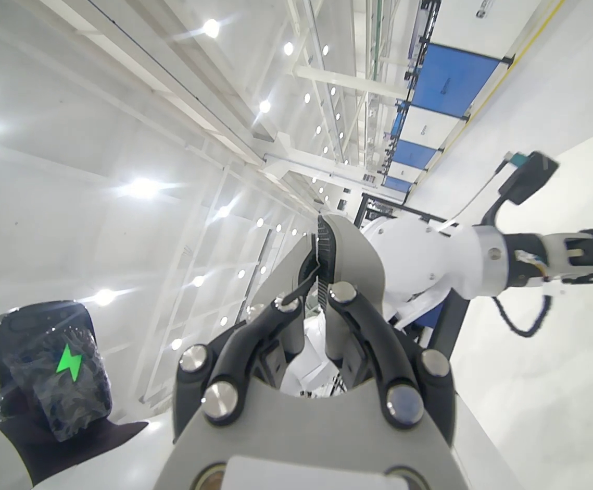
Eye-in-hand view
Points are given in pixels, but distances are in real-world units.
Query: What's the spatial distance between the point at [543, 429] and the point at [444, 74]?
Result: Best guess: 182.8 inches.
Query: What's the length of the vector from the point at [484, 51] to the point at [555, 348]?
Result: ~165.6 inches
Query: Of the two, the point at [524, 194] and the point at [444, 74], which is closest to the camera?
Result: The point at [524, 194] is nearer the lens.
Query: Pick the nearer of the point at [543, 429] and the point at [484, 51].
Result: The point at [543, 429].
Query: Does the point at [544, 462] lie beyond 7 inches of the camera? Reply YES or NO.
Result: YES
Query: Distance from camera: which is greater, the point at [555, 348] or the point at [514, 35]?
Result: The point at [514, 35] is deeper.
